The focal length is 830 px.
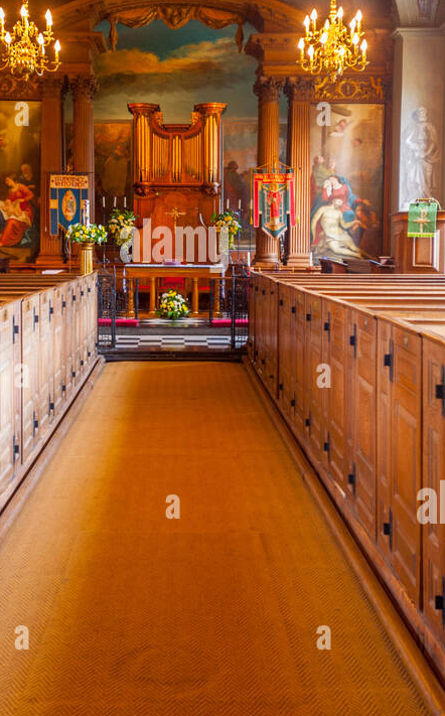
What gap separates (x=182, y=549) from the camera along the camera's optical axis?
3.70m

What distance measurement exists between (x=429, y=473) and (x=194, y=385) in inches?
204

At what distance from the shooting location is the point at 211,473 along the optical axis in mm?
4849

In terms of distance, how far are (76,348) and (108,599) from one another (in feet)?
15.3

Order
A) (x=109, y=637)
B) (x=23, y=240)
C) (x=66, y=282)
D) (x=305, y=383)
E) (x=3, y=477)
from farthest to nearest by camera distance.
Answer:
1. (x=23, y=240)
2. (x=66, y=282)
3. (x=305, y=383)
4. (x=3, y=477)
5. (x=109, y=637)

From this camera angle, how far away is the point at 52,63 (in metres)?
15.1

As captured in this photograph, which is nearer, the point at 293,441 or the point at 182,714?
the point at 182,714

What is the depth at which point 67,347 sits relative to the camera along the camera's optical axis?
7.00m

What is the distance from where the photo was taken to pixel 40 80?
1575cm

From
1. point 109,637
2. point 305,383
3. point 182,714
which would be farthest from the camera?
point 305,383

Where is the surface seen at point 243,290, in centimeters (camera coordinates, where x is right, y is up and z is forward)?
(35, 118, 1439)

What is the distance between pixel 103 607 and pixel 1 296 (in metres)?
2.48

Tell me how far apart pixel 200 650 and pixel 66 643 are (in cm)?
45

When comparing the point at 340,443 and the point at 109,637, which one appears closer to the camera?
the point at 109,637

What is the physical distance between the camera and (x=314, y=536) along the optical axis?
3.89 meters

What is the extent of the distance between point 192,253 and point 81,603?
1307cm

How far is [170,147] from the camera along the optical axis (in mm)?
16050

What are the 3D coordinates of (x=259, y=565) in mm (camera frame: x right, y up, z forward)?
(148, -857, 3552)

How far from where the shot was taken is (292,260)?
15849 millimetres

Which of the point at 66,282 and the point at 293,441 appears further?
the point at 66,282

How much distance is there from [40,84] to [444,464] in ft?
49.1

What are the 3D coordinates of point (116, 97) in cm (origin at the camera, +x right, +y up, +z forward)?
(-221, 543, 1684)

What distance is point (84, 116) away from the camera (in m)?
16.0
